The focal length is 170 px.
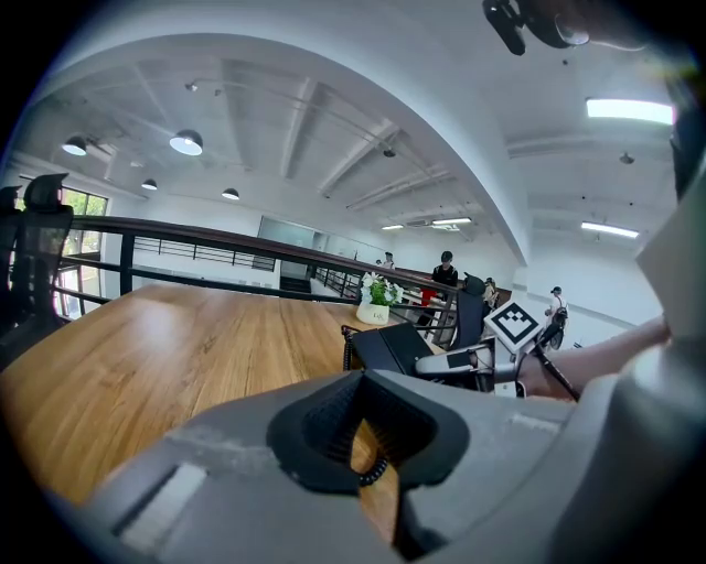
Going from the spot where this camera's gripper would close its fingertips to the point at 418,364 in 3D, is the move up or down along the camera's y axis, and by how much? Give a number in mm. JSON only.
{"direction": "down", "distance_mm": 72}

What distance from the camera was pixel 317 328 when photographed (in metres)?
0.510

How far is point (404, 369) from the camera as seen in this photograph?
0.256 metres

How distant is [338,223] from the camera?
6052 mm

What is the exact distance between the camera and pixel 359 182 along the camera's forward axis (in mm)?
4464

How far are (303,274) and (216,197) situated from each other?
3.952 m

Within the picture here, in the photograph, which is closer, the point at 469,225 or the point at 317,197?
the point at 469,225

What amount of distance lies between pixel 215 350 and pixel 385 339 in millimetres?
336

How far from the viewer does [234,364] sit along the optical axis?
0.250m

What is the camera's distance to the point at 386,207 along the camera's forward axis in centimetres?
544.8

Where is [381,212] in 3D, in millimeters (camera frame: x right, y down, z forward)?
(963, -2690, 5871)

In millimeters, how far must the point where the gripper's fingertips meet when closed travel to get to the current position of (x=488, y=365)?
190

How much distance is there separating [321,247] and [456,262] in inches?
189.15

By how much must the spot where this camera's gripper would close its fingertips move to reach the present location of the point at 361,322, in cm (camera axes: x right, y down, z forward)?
(1.7, 10.1, 55.4)

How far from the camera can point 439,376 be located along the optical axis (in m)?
0.207

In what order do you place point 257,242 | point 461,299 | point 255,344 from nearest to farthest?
point 255,344
point 257,242
point 461,299

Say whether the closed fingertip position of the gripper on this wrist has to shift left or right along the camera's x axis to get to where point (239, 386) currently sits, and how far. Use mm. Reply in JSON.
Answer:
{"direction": "left", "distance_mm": 189}

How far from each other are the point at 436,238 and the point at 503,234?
11.121ft

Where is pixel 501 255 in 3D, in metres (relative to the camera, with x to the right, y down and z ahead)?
(4.675, -0.939, 4.298)

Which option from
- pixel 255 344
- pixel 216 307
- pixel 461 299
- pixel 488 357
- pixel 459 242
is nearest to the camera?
pixel 488 357

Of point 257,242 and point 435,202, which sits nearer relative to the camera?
point 257,242

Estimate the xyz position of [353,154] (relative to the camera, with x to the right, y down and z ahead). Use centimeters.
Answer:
(-3.9, -305.7, 334.9)

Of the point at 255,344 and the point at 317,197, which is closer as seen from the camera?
the point at 255,344

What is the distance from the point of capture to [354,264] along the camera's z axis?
93.5 cm

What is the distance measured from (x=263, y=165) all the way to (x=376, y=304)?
6016 mm

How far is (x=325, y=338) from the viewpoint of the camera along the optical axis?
0.462 metres

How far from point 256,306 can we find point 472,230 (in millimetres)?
6525
